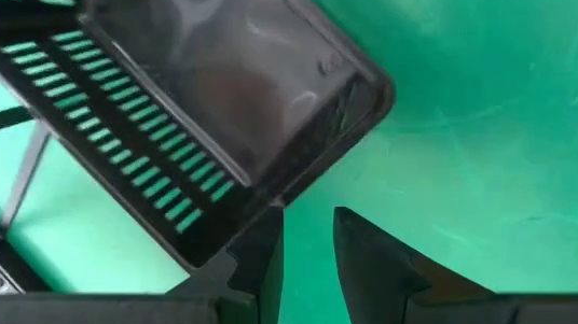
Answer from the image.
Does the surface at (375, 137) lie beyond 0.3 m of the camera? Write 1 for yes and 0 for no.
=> 0
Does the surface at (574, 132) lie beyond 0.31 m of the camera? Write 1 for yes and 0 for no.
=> 0
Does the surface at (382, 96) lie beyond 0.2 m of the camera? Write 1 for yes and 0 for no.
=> 0
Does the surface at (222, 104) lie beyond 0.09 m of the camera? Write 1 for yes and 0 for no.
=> 1
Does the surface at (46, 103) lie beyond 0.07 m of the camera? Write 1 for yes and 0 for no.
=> 1
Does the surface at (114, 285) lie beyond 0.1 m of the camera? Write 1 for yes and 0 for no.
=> 1
